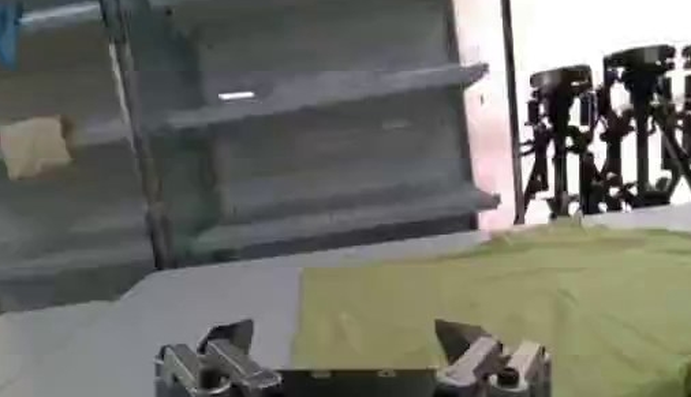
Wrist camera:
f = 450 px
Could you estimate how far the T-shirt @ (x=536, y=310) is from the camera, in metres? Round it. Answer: 0.46 m
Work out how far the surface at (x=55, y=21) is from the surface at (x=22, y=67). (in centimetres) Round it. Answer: 41 cm
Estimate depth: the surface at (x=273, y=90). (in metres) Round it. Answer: 1.61 m
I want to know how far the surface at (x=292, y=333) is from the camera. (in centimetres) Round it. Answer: 48 cm
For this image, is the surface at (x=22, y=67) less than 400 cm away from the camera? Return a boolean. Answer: true
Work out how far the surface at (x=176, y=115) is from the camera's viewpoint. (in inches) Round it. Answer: 50 in
